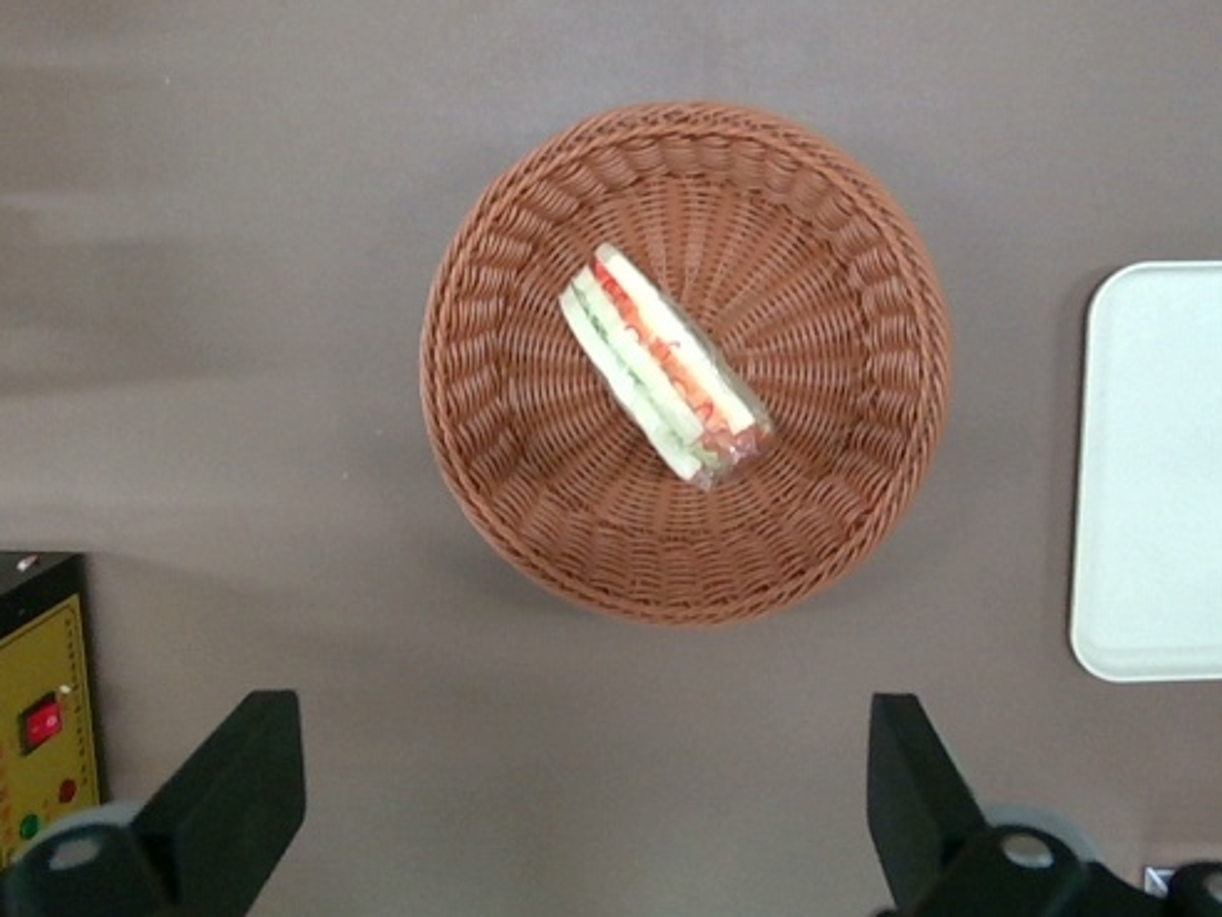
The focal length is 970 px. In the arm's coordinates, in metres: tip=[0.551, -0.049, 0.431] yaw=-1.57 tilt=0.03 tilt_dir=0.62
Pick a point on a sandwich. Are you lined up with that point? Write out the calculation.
Sandwich: pixel (659, 364)
Where the gripper would land: (646, 408)
Gap right in the image ≈ 0.006 m
Gap up in the image ≈ 0.022 m
Image right, in the arm's axes = (cos(yaw), sin(yaw)) = (cos(-1.57), sin(-1.57)) = (0.001, -1.000)
Image up, in the arm's axes = (-sin(yaw), cos(yaw)) = (1.000, 0.001)
Move = gap right × image right + gap up × image up = 0.006 × (0.001, -1.000) + 0.022 × (1.000, 0.001) = (0.022, -0.006) m
Target = tip + move = (0.551, -0.049) + (0.022, -0.006) = (0.573, -0.055) m
Distance to move = √(0.022² + (-0.006)²) = 0.023 m
Lined up (within 0.02 m)? 0.023 ≥ 0.02, so no
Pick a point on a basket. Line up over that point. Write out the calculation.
Basket: pixel (510, 436)
Where the gripper would land: (646, 408)
Gap right in the image ≈ -0.086 m
Gap up in the image ≈ -0.030 m
Image right, in the arm's axes = (cos(yaw), sin(yaw)) = (cos(-1.57), sin(-1.57)) = (0.001, -1.000)
Image up, in the arm's axes = (-sin(yaw), cos(yaw)) = (1.000, 0.001)
Move = gap right × image right + gap up × image up = -0.086 × (0.001, -1.000) + (-0.030) × (1.000, 0.001) = (-0.030, 0.086) m
Target = tip + move = (0.551, -0.049) + (-0.030, 0.086) = (0.521, 0.037) m
Distance to move = √((-0.030)² + 0.086²) = 0.091 m
Already lined up (within 0.02 m)? 0.091 ≥ 0.02, so no
